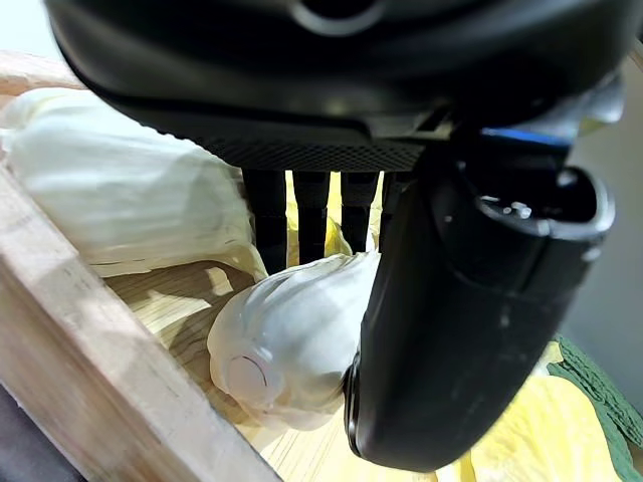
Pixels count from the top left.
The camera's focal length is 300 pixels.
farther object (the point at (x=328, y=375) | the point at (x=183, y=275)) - The point at (x=183, y=275).
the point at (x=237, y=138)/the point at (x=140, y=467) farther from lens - The point at (x=140, y=467).
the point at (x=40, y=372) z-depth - 88 mm.
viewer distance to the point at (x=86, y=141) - 103 mm.
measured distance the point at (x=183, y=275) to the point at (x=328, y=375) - 91 mm.
